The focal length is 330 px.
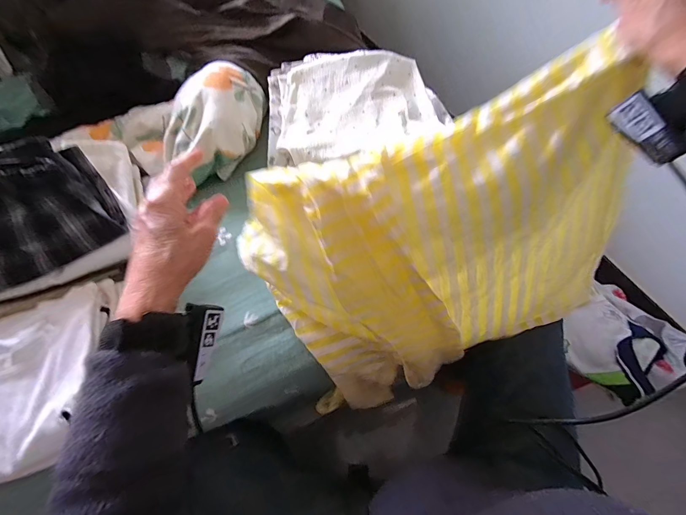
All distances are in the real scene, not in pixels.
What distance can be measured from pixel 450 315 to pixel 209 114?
48.2 cm

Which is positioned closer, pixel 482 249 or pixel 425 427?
pixel 482 249

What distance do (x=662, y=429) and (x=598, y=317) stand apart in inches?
15.93

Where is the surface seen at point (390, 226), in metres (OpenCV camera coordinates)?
(0.051, -0.033, 0.354)

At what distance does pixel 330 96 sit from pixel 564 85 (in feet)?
1.311

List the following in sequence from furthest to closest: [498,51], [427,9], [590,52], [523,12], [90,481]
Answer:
1. [427,9]
2. [498,51]
3. [523,12]
4. [590,52]
5. [90,481]

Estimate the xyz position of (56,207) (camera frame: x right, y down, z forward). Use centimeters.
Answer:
(-37.3, -6.5, 42.7)

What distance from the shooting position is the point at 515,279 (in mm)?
420

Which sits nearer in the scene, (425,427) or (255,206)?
(255,206)

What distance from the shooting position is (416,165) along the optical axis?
360 mm

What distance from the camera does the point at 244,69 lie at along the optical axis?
63.5cm

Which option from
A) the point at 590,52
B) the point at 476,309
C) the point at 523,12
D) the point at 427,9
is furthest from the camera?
the point at 427,9

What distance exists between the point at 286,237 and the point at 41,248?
328 millimetres

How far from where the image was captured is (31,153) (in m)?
0.417

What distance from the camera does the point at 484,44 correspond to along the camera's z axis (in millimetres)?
1266

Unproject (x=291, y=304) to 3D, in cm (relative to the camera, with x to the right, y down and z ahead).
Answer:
(-7.3, 6.6, 46.5)

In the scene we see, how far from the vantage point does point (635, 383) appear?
0.652 meters

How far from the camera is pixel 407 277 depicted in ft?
1.277

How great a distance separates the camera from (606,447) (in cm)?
82.2

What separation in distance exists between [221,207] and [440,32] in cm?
150.8

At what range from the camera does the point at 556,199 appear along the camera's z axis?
37.6 centimetres

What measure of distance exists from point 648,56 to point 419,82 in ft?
1.262

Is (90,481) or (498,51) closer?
(90,481)
